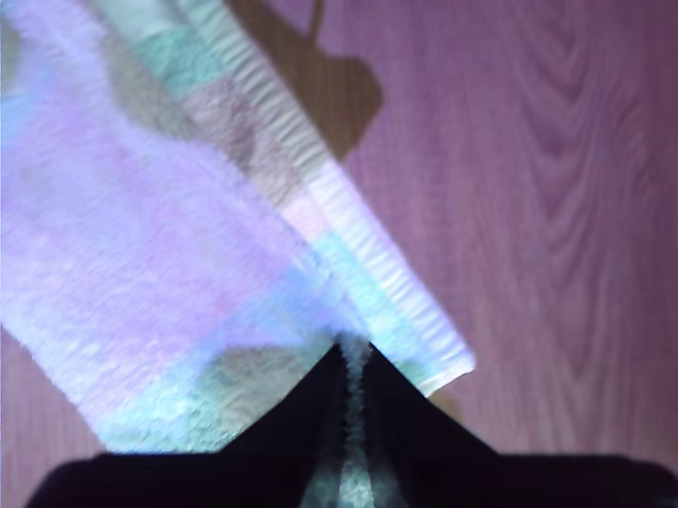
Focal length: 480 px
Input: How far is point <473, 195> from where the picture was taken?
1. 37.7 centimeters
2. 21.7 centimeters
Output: 2
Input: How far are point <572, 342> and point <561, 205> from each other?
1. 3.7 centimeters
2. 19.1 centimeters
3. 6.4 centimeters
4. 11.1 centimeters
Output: 3
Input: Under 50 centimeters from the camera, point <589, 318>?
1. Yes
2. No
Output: 1
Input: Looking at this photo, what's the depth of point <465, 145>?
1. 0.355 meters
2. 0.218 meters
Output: 2
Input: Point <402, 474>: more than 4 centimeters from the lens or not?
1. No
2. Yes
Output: 2
